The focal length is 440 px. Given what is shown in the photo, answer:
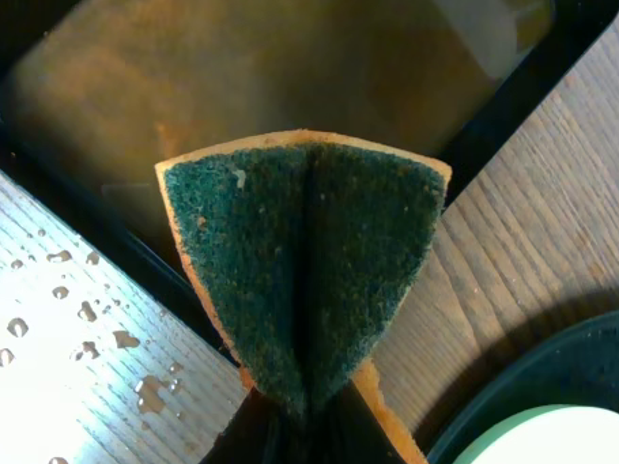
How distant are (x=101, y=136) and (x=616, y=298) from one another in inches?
12.91

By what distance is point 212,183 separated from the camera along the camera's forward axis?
72 millimetres

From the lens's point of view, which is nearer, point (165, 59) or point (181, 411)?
point (165, 59)

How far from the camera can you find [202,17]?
20.6cm

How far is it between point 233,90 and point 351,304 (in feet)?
0.546

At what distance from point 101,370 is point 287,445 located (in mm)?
176

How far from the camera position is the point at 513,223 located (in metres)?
0.268

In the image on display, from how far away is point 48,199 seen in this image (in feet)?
0.582

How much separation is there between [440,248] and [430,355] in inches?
2.53

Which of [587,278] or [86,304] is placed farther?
[587,278]

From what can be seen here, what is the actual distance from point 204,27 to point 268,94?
42mm

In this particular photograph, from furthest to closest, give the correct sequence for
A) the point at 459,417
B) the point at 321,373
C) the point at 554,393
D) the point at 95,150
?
the point at 554,393
the point at 459,417
the point at 95,150
the point at 321,373

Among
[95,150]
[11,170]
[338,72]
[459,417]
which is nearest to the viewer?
[11,170]

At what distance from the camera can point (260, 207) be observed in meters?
0.074

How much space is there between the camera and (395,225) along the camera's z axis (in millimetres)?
75

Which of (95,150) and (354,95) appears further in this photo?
(354,95)

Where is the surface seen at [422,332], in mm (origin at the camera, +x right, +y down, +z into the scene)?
(66, 59, 259)

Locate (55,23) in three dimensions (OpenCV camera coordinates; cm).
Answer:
(-11.1, -9.0, 18.9)

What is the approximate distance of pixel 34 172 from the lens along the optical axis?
18.5 centimetres

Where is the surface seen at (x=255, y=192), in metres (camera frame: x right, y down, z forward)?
(-0.009, -0.007, 0.074)

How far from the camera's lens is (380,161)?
0.077m

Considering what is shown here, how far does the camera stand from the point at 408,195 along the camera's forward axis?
76mm
